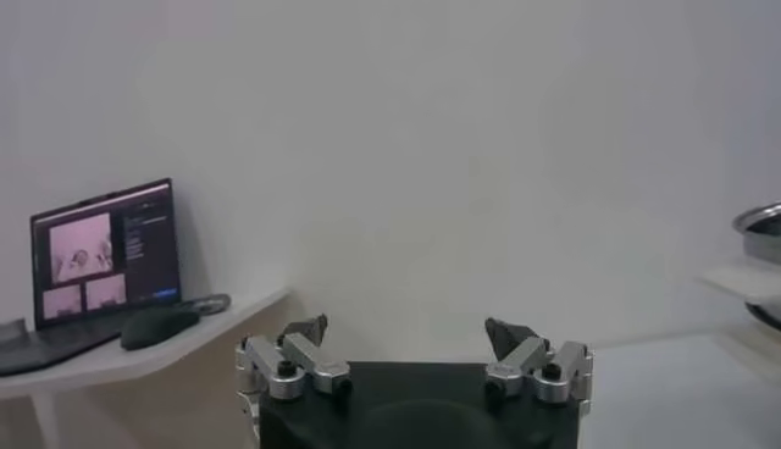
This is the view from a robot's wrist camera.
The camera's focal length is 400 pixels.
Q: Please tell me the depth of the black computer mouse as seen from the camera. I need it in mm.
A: 514 mm.
